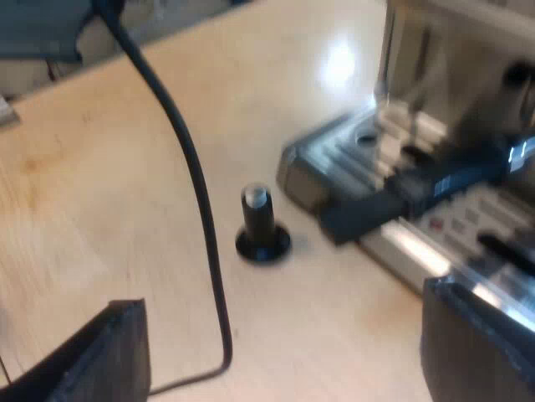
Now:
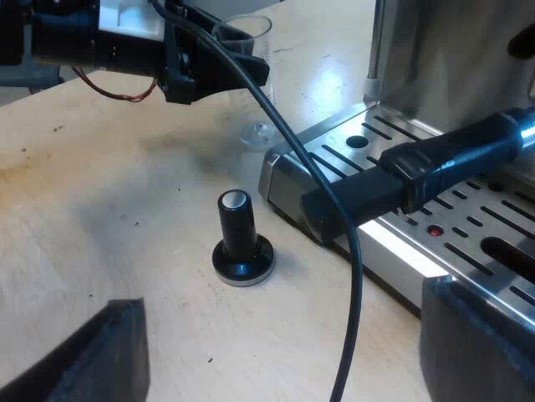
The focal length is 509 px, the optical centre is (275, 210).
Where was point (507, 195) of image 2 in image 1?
[503, 190]
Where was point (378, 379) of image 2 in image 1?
[382, 352]
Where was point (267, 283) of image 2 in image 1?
[284, 265]
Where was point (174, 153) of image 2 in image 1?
[196, 141]
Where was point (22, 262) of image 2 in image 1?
[66, 244]
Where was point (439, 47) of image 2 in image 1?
[444, 51]
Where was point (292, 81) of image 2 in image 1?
[306, 68]
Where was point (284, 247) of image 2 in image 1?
[299, 232]
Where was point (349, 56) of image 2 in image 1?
[360, 41]
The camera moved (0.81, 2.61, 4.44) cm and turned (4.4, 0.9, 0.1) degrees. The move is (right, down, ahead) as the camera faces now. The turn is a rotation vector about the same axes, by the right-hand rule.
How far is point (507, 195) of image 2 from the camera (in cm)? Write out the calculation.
In image 1: (503, 190)
Lens distortion: small
Corrected for the turn = (503, 190) rotated by (-4.4, -0.9, -0.1) degrees = (493, 229)
Shift in y = 229 - 195 = 34 px
Pixels from centre = 229 - 210 = 19 px
Depth = (focal length · move down - pixels from centre · move ahead) / shift = (509 · 2.61 - 19 · 4.44) / 34 = (1328.49 - 84.36) / 34 = 1244.13 / 34 = 36.6 cm
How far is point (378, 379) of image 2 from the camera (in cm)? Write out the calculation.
In image 1: (382, 352)
Lens distortion: small
Corrected for the turn = (382, 352) rotated by (-4.4, -0.9, -0.1) degrees = (377, 394)
Shift in y = 394 - 379 = 15 px
Pixels from centre = 394 - 210 = 184 px
Depth = (focal length · move down - pixels from centre · move ahead) / shift = (509 · 2.61 - 184 · 4.44) / 15 = (1328.49 - 816.96) / 15 = 511.53 / 15 = 34.1 cm
